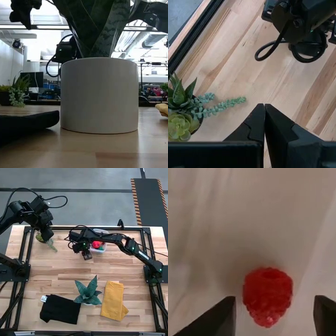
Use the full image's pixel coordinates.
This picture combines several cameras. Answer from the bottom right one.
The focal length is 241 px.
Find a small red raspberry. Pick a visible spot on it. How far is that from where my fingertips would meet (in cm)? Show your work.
Where the fingertips would meet: at (279, 305), depth ~ 10.9 cm
Small red raspberry: at (266, 295), depth ~ 10.8 cm
Forward = object depth - fingertip depth = 10.8 - 10.9 = -0.1 cm
Right of the fingertips ~ -0.6 cm
Down from the fingertips ~ -0.5 cm
Distance = sqrt(forward**2 + right**2 + down**2) = sqrt((-0.1)**2 + (-0.6)**2 + (-0.5)**2) = 0.8 cm
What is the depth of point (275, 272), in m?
0.114
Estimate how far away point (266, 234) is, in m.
0.114
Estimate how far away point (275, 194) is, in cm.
10.9
